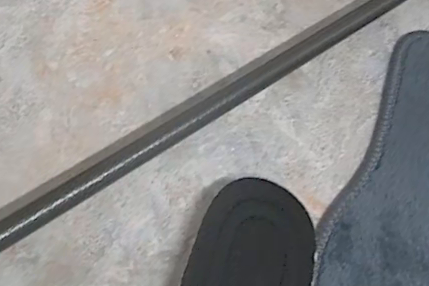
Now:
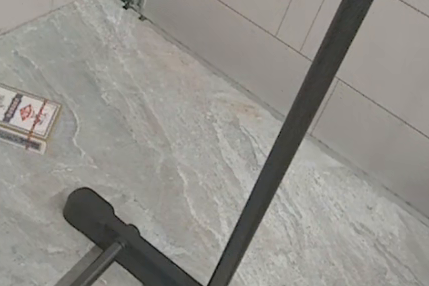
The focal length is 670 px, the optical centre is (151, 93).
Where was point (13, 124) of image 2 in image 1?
out of view
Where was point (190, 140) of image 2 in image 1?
out of view
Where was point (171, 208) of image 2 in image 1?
out of view
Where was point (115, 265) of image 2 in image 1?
out of view
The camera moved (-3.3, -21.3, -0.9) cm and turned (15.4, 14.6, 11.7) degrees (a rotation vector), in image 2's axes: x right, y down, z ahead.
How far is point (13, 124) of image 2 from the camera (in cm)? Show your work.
Match in image 1: out of view, so can't triangulate
Estimated depth ≈ 68.9 cm
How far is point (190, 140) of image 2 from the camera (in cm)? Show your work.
Match in image 1: out of view, so can't triangulate
Estimated depth ≈ 76.3 cm
